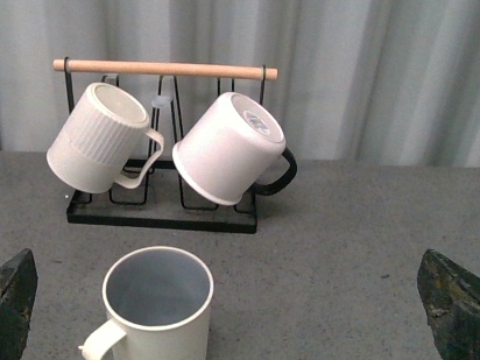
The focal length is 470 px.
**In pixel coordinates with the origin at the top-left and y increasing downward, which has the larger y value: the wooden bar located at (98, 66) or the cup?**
the cup

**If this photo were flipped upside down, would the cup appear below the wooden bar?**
no

